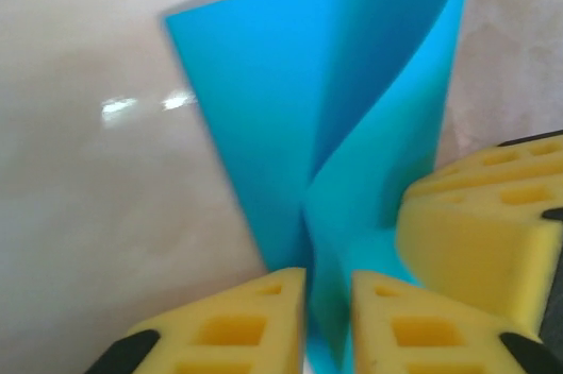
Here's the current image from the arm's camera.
How much do I need to move up or down, in my own frame, to center the gripper on the cyan-blue paper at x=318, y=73?
0.043 meters up
Along the approach direction, how far must the gripper still advance to reach the cyan-blue paper?
about 0.021 meters
